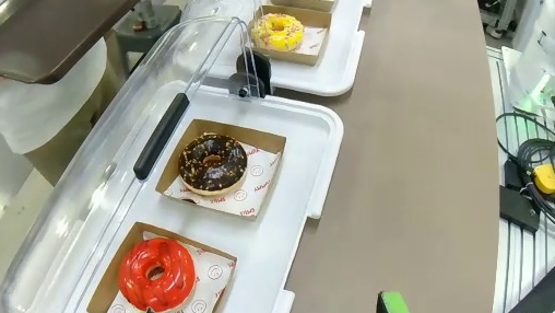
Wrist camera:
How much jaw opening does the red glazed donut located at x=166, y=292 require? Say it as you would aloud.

ninety-one millimetres

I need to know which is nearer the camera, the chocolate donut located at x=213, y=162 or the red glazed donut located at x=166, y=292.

the red glazed donut

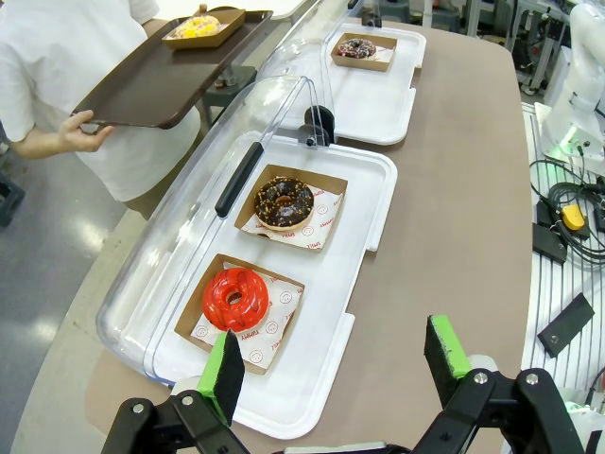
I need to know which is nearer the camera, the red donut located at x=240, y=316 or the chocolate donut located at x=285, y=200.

the red donut

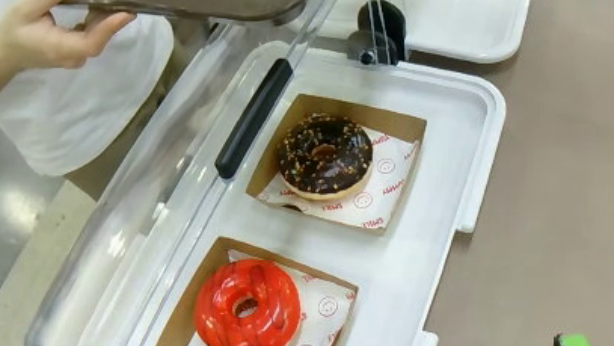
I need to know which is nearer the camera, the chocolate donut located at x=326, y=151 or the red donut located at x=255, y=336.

the red donut

